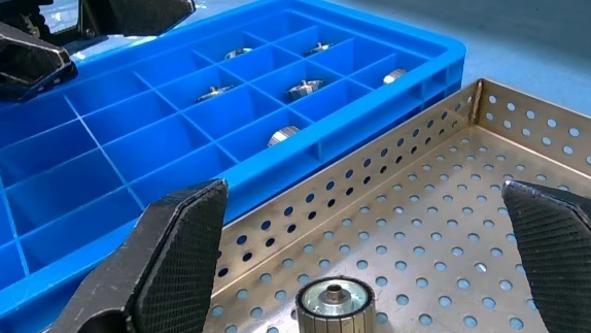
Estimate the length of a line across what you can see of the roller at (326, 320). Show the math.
Real size: about 3.3 cm
Opposite edges: (298, 322), (375, 317)
Size in the image = sqrt((375 - 298)^2 + (322 - 317)^2) = 77 px
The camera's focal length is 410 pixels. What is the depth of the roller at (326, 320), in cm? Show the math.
Distance from the camera = focal length * real size / size in the image = 410 * 3.3 / 77 = 17.6 cm
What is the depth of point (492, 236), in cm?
22.9
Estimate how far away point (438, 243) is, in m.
0.229
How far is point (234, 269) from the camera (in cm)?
21.3
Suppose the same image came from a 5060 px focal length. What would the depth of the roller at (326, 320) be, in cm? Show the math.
Distance from the camera = focal length * real size / size in the image = 5060 * 3.3 / 77 = 216.9 cm
